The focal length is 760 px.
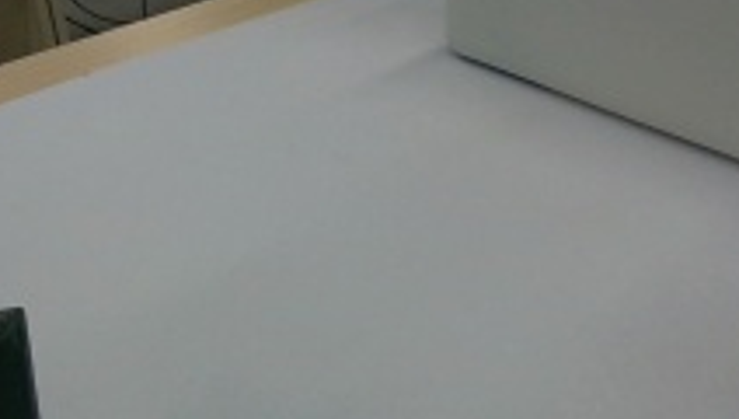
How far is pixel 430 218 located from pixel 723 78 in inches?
5.93

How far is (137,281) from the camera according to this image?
0.291 m

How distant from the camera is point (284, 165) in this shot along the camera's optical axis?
366 millimetres

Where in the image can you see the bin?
[726,57]

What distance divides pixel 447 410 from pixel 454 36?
271mm

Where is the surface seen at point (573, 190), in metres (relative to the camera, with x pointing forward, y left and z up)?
(0.357, -0.094, 0.008)

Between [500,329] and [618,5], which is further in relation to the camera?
[618,5]

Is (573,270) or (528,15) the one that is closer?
(573,270)

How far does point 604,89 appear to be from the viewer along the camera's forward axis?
404mm

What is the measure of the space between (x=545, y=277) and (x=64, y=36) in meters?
1.686

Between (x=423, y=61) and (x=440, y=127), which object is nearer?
(x=440, y=127)

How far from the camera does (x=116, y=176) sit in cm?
35.3

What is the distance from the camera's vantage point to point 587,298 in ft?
0.964

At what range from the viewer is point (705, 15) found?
1.155 ft

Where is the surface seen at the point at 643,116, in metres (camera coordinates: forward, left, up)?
(0.395, -0.138, 0.046)

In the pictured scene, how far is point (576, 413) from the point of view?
0.245m

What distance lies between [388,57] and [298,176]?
0.145m

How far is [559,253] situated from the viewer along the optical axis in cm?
31.7
